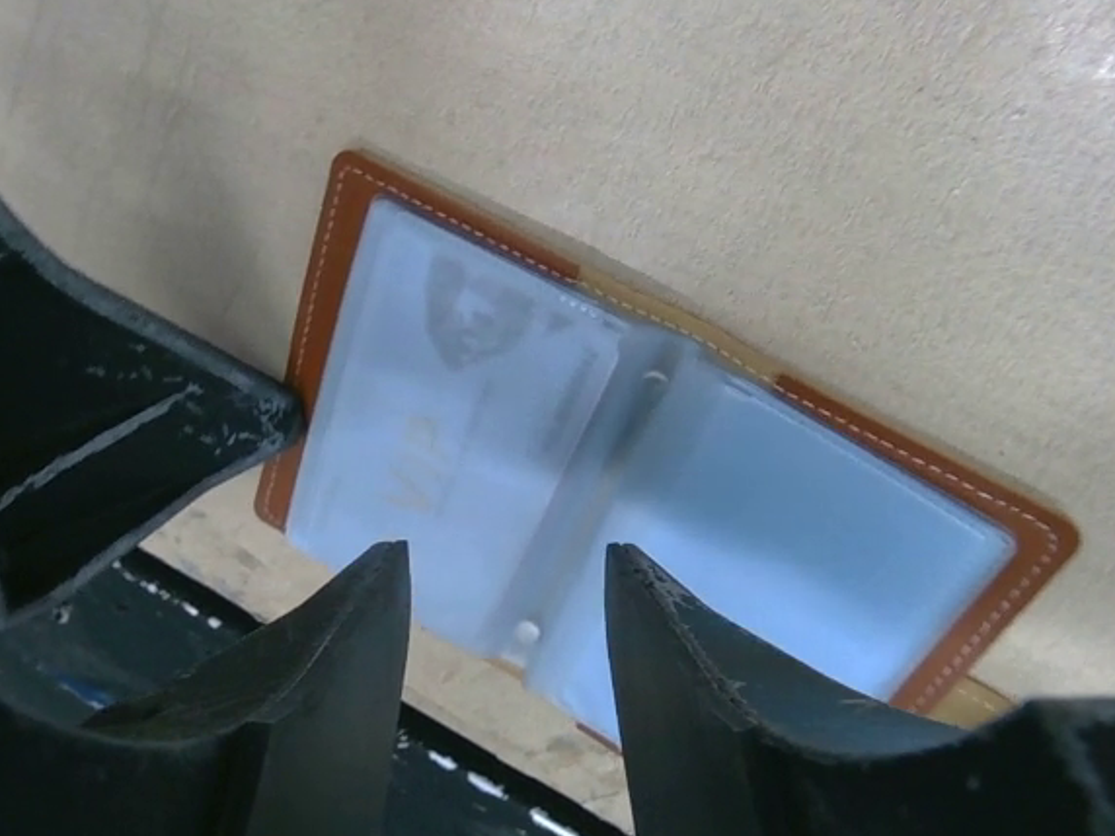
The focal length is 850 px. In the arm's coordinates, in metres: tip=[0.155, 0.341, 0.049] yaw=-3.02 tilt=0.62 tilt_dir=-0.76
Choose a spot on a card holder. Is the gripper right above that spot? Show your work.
Card holder: pixel (548, 423)
Spot straight below the gripper: (576, 490)
Error right in the picture: about -0.006 m
Error up in the picture: about 0.015 m
Picture right, in the arm's axes = (cos(yaw), sin(yaw)) = (cos(-3.02), sin(-3.02)) = (-0.993, -0.121)
Picture up, in the arm's axes = (-sin(yaw), cos(yaw)) = (0.121, -0.993)
Move = error right * picture right + error up * picture up = -0.006 * (-0.993, -0.121) + 0.015 * (0.121, -0.993) = (0.008, -0.014) m
Target = tip + move = (0.155, 0.341) + (0.008, -0.014) = (0.163, 0.327) m
Length of the move = sqrt(0.008^2 + (-0.014)^2) = 0.016 m
Lined up (within 0.02 m)? 0.016 < 0.02, so yes
